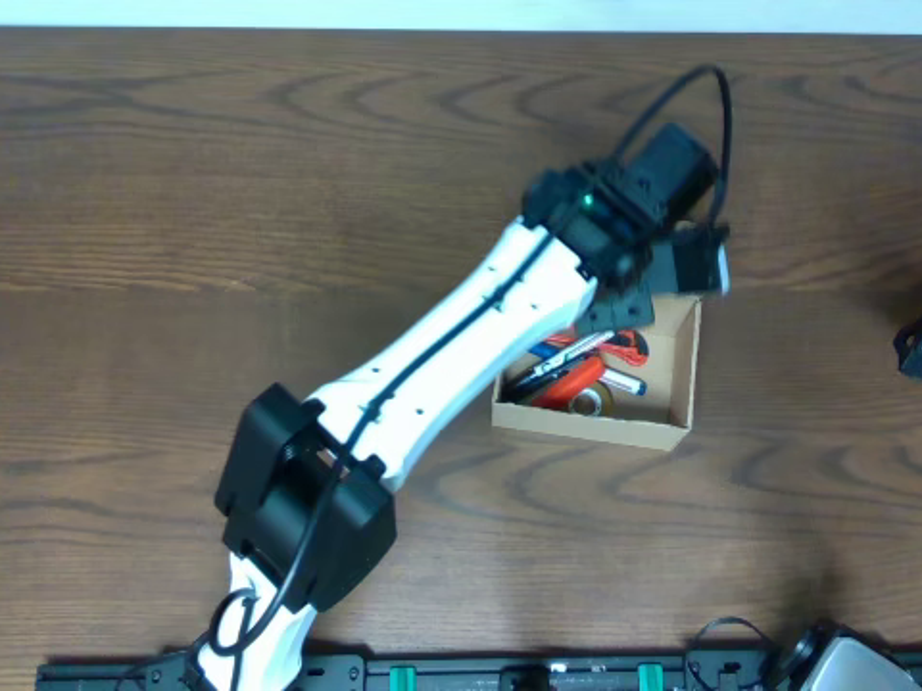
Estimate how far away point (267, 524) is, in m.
0.49
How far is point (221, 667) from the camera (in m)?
0.63
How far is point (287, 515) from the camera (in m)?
0.49
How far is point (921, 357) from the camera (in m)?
0.70
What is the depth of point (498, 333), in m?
0.49
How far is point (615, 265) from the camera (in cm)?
53.5
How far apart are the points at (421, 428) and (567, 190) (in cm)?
17.5
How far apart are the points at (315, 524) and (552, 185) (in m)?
0.24
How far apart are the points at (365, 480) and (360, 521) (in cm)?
2.1
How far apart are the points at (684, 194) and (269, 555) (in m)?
0.36
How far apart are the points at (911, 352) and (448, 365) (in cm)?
42.1
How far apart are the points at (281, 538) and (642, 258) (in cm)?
26.8
